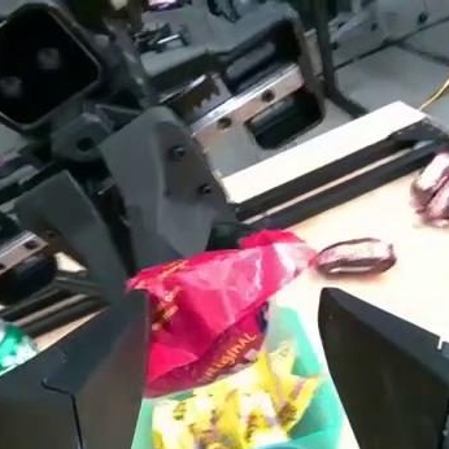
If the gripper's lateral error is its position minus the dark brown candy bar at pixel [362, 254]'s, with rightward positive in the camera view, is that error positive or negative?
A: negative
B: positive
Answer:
A
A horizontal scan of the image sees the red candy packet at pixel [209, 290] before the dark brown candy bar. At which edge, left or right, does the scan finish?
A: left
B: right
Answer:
B
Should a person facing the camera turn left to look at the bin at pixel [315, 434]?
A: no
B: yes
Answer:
B
